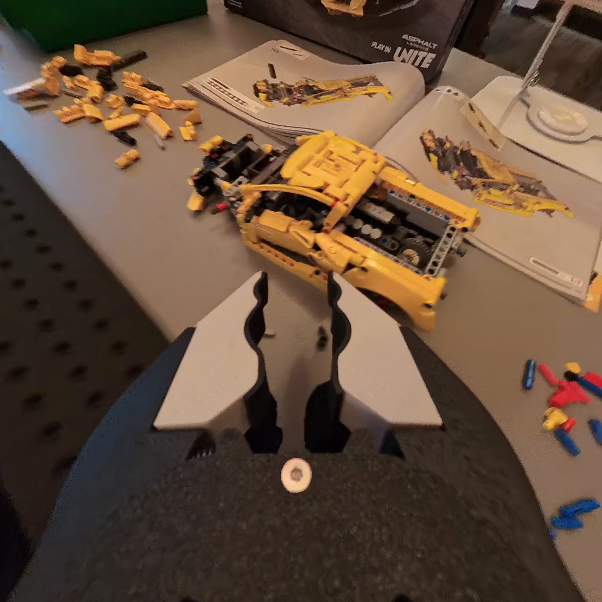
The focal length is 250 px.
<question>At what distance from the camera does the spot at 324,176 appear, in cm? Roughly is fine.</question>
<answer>18 centimeters</answer>
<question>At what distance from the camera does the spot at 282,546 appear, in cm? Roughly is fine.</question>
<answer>4 centimeters</answer>
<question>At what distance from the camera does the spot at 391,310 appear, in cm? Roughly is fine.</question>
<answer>21 centimeters</answer>
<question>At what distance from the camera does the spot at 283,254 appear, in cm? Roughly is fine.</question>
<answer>23 centimeters</answer>
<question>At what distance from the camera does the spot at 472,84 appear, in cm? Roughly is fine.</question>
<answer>39 centimeters</answer>
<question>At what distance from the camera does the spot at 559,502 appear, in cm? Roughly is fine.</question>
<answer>16 centimeters</answer>
